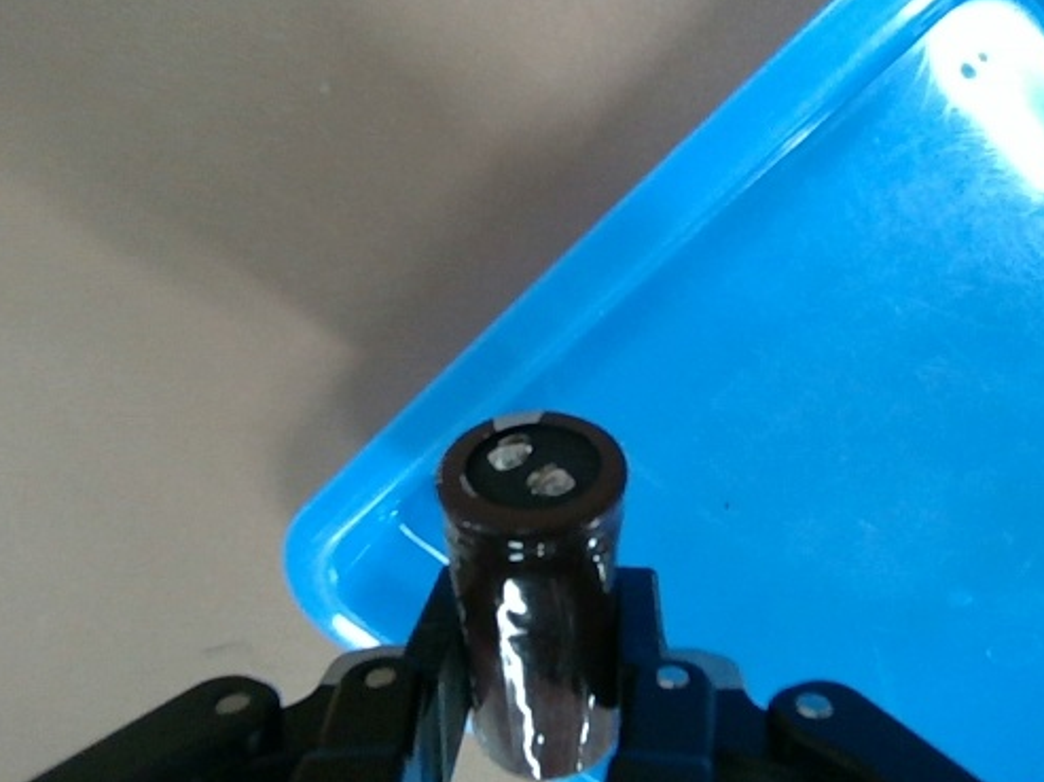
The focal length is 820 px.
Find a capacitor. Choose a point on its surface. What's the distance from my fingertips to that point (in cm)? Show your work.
Where the fingertips would meet: pixel (546, 643), depth ≈ 16.4 cm
Capacitor: pixel (532, 590), depth ≈ 12.3 cm
Ahead = object depth - fingertip depth = 12.3 - 16.4 = -4.1 cm
Right of the fingertips ≈ 0.1 cm
Down from the fingertips ≈ -2.4 cm
Straight-line distance = √(ahead² + right² + down²) = √((-4.1)² + 0.1² + (-2.4)²) = 4.8 cm
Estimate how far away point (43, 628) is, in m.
0.296
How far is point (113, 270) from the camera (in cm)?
22.3
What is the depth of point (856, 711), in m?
0.108
